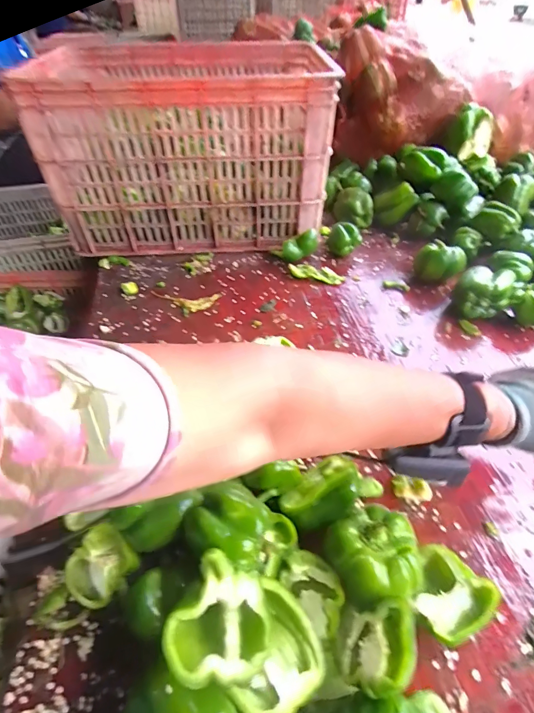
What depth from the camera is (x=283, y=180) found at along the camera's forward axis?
2.064 feet

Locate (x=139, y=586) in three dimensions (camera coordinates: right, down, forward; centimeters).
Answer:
(-10.3, 18.6, 29.8)

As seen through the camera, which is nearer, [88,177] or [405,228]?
[88,177]

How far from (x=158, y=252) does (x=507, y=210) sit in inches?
25.31

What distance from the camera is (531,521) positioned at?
0.384 meters

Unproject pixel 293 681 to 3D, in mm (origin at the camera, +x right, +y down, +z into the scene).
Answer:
(19, 232, 265)

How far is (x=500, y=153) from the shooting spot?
2.846 feet

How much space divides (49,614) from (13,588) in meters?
0.152

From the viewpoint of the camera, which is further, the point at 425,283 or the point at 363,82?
the point at 363,82

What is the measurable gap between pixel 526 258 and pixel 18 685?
81.9cm

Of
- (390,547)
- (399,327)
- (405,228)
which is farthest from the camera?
(405,228)

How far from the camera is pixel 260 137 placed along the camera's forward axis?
602mm

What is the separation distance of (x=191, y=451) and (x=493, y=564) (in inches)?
13.25

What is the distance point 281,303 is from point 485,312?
0.327 m

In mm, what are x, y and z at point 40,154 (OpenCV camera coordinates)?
(-352, -314, 573)

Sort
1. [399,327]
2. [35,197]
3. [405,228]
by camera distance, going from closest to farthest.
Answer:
[399,327]
[405,228]
[35,197]

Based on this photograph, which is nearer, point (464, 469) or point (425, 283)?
point (464, 469)

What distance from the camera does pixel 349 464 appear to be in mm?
377

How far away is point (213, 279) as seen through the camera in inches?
26.02

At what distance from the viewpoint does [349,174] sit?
0.826 meters

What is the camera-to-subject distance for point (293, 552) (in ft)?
1.079

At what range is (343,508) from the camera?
0.363 meters

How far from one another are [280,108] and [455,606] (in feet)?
2.218
